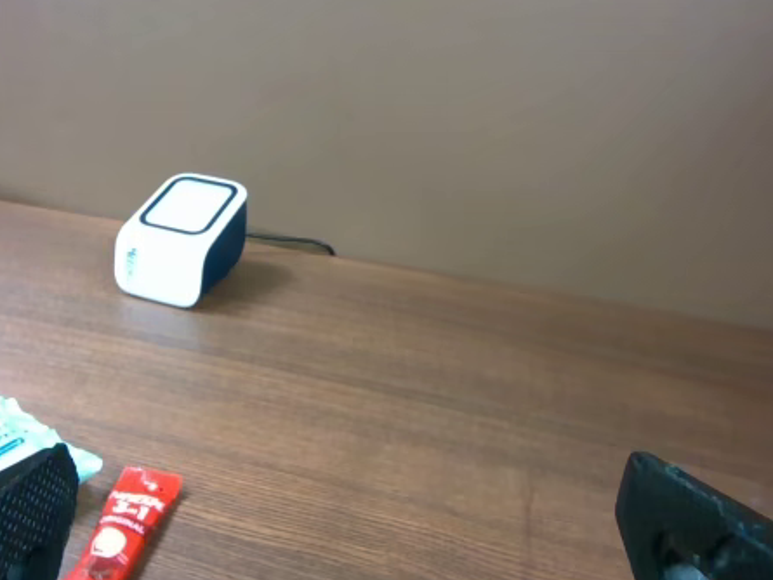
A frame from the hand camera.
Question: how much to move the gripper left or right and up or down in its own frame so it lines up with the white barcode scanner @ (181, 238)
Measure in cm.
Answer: 14.9 cm left; 10.9 cm down

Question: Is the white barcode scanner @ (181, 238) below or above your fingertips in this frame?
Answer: above

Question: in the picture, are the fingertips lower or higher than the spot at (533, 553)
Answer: higher

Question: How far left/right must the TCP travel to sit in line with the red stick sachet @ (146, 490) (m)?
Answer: 0.111 m left

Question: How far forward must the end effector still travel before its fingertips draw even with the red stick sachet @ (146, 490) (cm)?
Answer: 15.6 cm

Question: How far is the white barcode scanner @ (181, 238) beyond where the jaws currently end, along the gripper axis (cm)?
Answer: 38.9 cm

